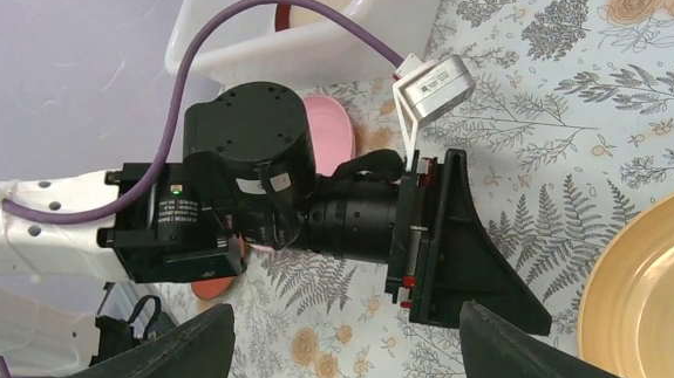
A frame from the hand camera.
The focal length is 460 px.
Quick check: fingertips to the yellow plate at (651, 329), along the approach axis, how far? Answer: Roughly 0.069 meters.
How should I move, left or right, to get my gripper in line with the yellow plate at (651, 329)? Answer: The answer is right.
